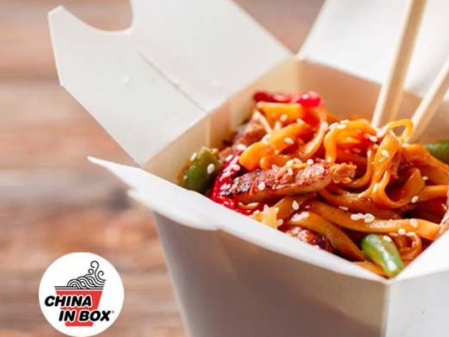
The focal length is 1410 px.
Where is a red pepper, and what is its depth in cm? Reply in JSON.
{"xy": [289, 98], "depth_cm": 51.2}
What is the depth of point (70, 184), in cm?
63.4
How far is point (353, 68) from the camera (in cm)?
52.8
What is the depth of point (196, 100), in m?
0.503
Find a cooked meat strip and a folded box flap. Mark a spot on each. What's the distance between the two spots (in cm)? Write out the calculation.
Cooked meat strip: at (288, 181), depth ≈ 45.9 cm
Folded box flap: at (222, 220), depth ≈ 39.9 cm
Difference across the image ≈ 2.1 cm
Depth difference = 45.9 − 39.9 = 6.0 cm
Distance = √(difference across the image² + depth difference²) = √(2.1² + 6.0²) = 6.4 cm
